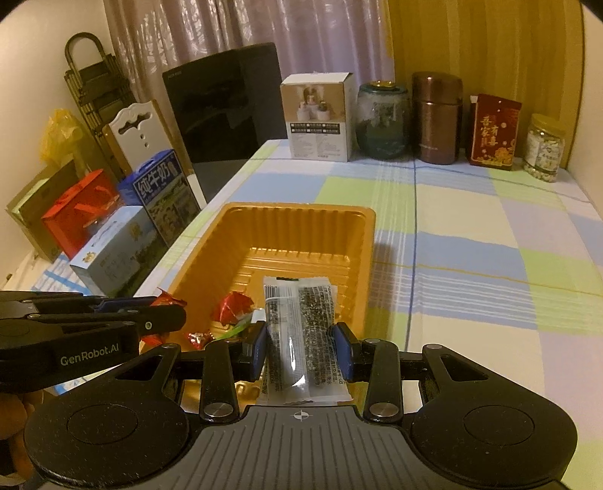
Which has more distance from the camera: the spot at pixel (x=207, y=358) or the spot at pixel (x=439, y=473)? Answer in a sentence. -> I'd go with the spot at pixel (x=207, y=358).
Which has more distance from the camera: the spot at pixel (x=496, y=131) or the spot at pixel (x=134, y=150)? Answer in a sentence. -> I'd go with the spot at pixel (x=134, y=150).
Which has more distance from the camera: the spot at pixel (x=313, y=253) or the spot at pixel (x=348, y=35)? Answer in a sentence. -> I'd go with the spot at pixel (x=348, y=35).
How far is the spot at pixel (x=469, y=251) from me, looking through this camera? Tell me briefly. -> About 350 mm from the camera.
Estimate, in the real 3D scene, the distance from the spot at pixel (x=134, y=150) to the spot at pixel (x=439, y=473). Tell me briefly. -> Around 1475 mm, point to point.
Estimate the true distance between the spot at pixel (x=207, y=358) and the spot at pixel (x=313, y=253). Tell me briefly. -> Just about 318 mm.
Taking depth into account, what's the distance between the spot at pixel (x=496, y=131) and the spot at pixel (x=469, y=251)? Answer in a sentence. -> I get 318 mm.
